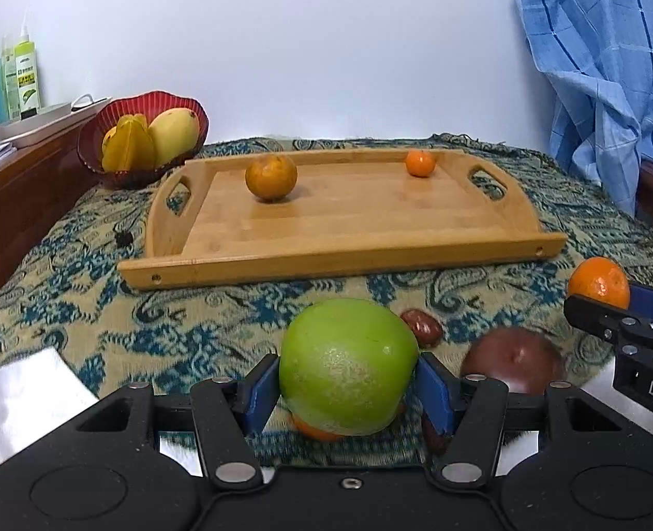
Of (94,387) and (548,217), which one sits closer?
(94,387)

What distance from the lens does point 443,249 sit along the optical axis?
0.294 metres

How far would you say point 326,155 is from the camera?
497 millimetres

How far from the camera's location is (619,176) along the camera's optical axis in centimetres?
55.6

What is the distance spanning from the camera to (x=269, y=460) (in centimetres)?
18.4

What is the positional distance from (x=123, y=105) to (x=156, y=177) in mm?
212

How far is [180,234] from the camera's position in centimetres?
33.6

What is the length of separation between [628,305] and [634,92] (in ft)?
2.408

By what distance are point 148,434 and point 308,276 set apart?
229 millimetres

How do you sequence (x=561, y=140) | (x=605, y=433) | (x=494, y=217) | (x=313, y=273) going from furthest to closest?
(x=561, y=140) → (x=494, y=217) → (x=313, y=273) → (x=605, y=433)

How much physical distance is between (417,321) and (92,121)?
60.8 centimetres

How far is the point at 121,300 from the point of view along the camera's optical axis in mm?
283

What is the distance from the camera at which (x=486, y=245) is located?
29.6 cm

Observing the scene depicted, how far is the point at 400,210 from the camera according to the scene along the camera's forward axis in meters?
0.381

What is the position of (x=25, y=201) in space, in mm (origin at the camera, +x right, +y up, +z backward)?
(-424, 89, -413)

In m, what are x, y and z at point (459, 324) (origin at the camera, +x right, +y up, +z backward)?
(0.094, -0.042, -0.261)

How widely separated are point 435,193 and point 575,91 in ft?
1.888

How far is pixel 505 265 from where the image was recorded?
31.6 cm

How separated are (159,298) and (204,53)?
1.962 feet

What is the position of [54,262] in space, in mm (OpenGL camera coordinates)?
(-298, 4, -346)

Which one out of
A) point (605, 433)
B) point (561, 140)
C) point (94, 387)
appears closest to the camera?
point (605, 433)

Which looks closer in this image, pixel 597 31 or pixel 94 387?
pixel 94 387
